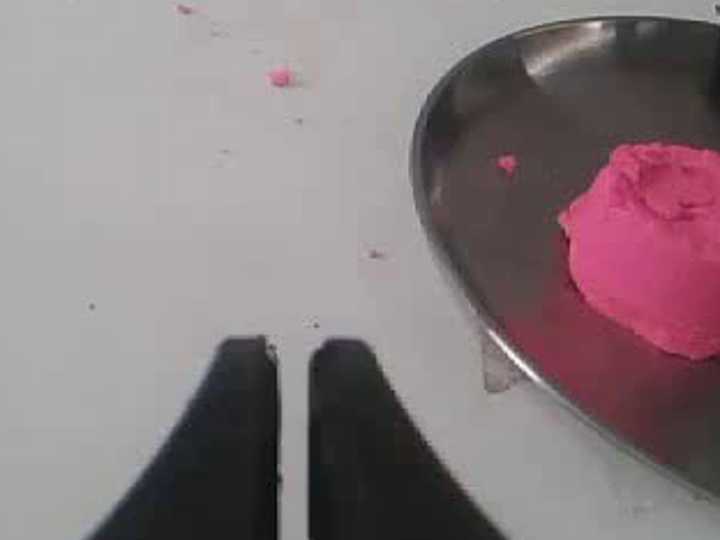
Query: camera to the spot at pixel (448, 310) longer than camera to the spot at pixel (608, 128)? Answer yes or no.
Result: no
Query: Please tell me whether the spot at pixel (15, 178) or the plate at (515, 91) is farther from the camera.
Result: plate at (515, 91)
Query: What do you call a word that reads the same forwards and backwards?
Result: A palindrome
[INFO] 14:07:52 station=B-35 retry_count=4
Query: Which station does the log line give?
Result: B-35
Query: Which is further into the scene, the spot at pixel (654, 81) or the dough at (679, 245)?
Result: spot at pixel (654, 81)
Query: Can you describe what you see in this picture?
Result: A soft-looking pink lump sits in a shiny metal dish on a pale surface scattered with small crumbs, with two dark gripper fingers at the bottom.
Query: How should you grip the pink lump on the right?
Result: Gently, as it may squash or crumble
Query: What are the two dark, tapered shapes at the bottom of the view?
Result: Your gripper's fingers
